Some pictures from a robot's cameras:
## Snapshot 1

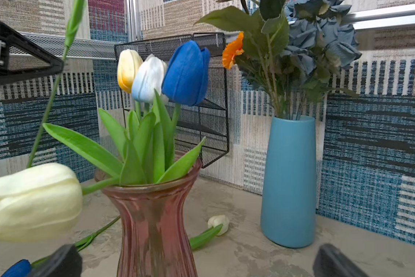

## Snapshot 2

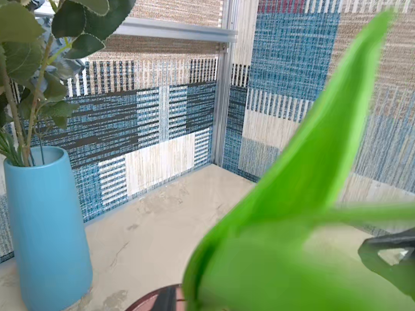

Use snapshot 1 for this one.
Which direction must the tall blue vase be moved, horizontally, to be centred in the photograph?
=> left
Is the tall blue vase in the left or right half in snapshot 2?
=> left
